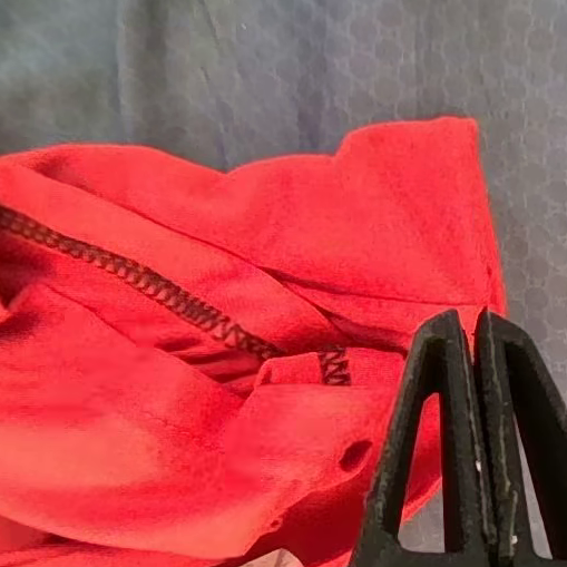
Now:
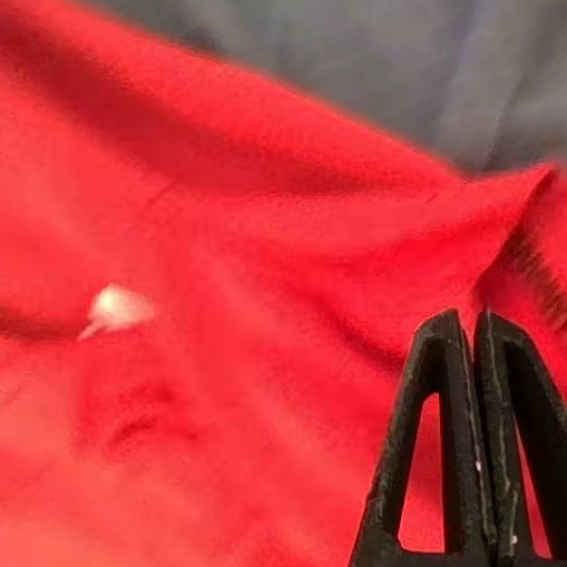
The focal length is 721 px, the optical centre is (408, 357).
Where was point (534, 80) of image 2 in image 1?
[4, 47]
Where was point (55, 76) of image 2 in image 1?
out of view
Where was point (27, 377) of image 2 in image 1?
out of view
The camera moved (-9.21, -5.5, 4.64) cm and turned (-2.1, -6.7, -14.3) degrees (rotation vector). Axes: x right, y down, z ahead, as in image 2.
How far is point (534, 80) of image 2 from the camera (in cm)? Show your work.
Same point in image 1: (4, 47)
Lens distortion: small
Without the rotation = (4, 47) rotated by (2.1, 6.7, 14.3) degrees = (189, -46)
Shift in x = 189 − 534 = -345 px
Pixels from centre = 189 − 408 = -219 px
Depth = (focal length × move right − pixels from centre × move ahead) ÷ shift = (721 × (-9.21) − (-219) × 4.64) ÷ (-345) = (-6640.41 − (-1016.16)) ÷ (-345) = -5624.25 ÷ (-345) = 16.3 cm
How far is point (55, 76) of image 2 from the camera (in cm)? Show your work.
Same point in image 1: out of view, so can't triangulate
Estimated depth ≈ 16.3 cm
